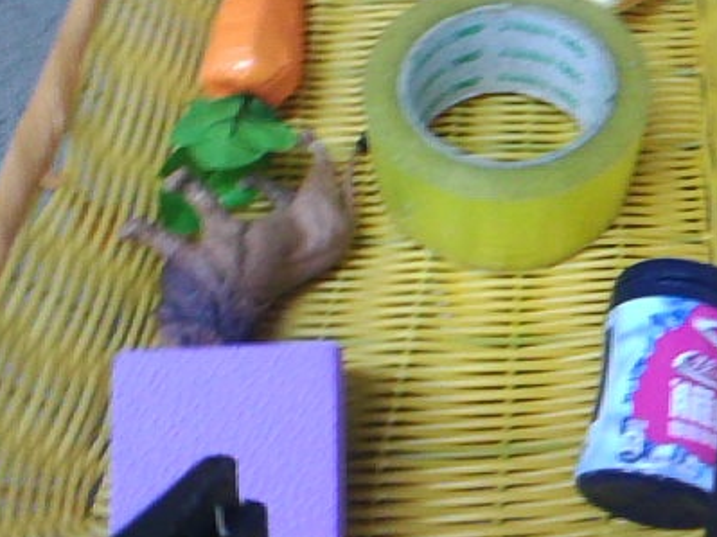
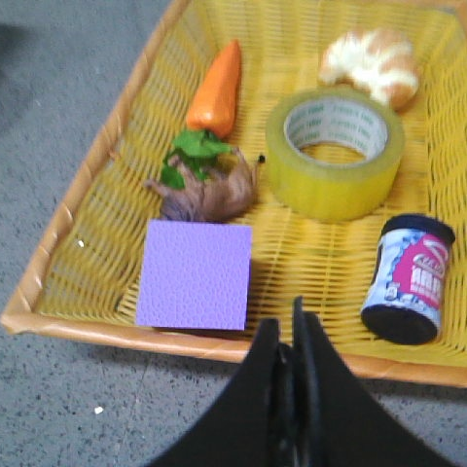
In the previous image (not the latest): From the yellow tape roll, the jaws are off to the left as seen in the photo.
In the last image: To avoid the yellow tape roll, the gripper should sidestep left.
